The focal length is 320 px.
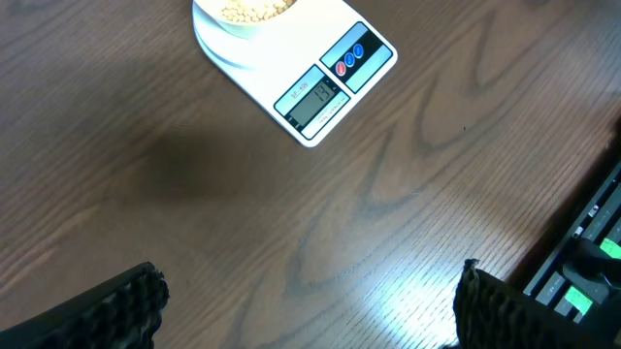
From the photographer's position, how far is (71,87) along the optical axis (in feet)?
1.180

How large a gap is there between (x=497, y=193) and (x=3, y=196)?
21.19 inches

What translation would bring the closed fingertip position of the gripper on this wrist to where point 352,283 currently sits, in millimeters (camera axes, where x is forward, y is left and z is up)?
(232, -42, -80)

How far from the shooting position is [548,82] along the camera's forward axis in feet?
1.203

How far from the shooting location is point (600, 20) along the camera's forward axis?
38.0 centimetres

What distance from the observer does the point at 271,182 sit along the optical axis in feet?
1.127

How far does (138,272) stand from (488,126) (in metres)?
0.376

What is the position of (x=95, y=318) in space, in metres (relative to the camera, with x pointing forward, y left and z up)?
(0.070, 0.049, -0.032)

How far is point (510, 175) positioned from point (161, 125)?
0.394m

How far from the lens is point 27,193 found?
0.339 meters

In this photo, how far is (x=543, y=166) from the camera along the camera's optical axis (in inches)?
13.80

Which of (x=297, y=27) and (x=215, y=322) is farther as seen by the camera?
(x=297, y=27)

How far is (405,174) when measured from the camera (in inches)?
13.66

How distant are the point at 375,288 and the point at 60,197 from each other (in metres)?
0.351

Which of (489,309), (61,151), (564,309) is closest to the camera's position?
(489,309)

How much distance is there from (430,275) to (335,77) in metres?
0.235

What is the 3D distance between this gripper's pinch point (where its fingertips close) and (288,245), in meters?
0.242

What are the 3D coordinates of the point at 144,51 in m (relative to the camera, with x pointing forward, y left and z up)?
(0.368, 0.199, 0.145)

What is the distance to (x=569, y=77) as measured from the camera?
0.368m

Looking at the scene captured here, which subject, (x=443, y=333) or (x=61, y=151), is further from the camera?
(x=61, y=151)

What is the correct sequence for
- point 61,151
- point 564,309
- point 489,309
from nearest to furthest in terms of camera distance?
point 489,309 → point 564,309 → point 61,151

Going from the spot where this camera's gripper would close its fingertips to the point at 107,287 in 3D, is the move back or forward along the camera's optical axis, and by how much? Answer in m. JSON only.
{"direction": "back", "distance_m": 0.019}

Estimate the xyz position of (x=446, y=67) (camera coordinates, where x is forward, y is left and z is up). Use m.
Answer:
(0.368, -0.157, 0.126)

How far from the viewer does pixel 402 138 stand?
0.353m

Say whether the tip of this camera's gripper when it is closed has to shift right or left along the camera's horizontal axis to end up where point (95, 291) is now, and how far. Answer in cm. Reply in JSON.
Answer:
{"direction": "left", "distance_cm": 5.0}

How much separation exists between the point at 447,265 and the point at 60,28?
52.1 cm

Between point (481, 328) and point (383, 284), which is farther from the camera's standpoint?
point (383, 284)
